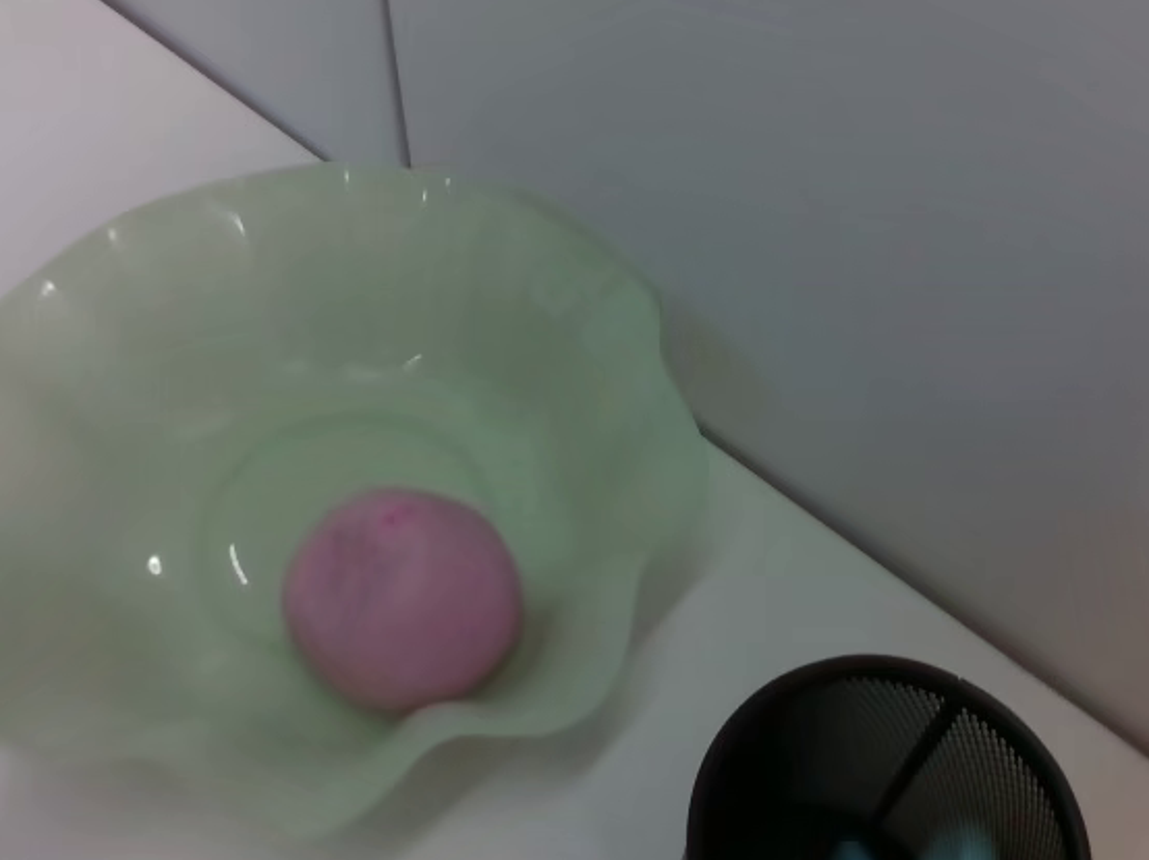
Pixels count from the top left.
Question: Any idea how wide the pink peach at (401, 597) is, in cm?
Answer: 6.6 centimeters

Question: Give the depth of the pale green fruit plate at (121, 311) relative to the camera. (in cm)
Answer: 39.2 centimeters

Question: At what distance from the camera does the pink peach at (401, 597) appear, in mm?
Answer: 340 millimeters

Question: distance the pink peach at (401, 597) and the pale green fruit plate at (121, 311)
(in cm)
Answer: 13.9 centimeters

